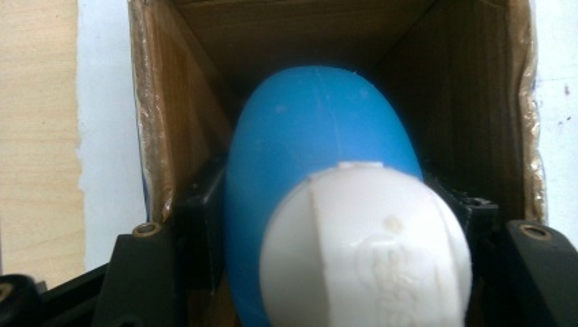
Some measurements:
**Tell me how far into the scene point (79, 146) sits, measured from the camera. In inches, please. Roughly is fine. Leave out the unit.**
10

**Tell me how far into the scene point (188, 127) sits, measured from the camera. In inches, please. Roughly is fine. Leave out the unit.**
4

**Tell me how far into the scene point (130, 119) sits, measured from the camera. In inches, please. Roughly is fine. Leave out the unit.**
10

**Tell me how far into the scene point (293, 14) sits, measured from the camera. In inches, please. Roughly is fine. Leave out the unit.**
4

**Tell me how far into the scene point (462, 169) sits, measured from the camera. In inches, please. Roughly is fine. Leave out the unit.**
3

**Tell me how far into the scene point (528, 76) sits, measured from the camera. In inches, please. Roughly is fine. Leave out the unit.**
3

